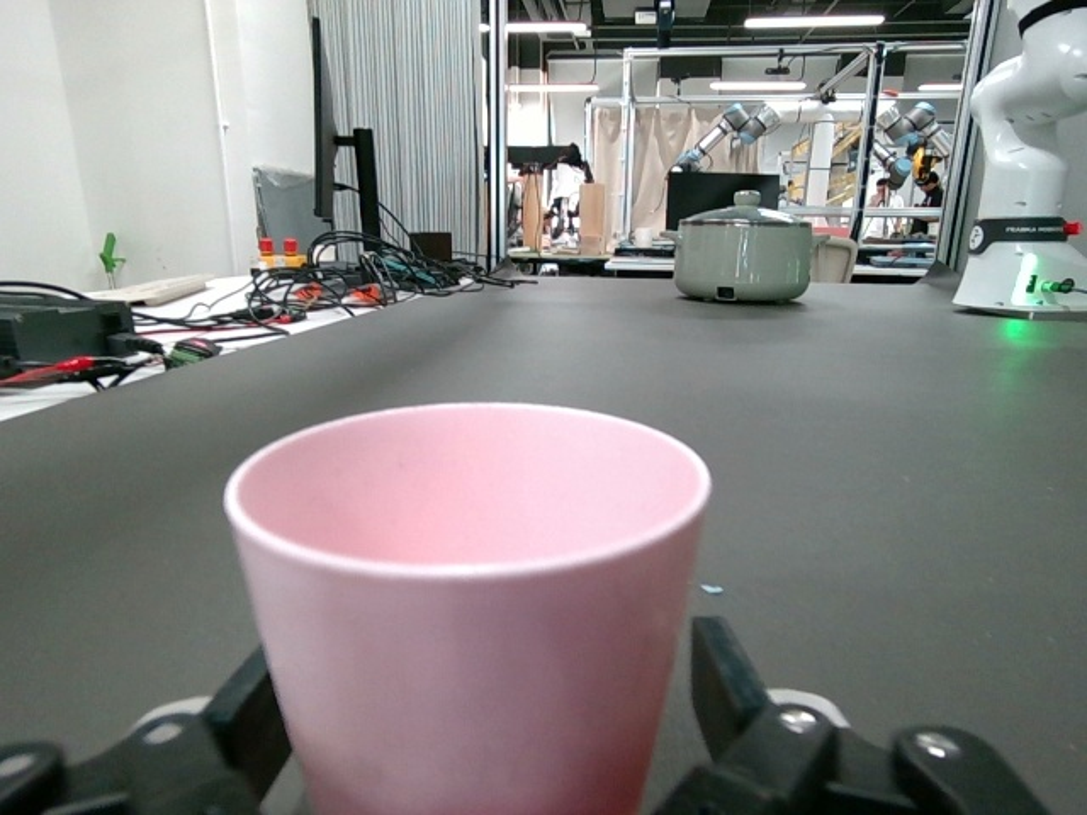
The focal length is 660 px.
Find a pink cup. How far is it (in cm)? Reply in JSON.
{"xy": [469, 569], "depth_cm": 7.5}
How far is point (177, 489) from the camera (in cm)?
30.6
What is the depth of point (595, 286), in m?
1.523
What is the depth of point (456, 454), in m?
0.139
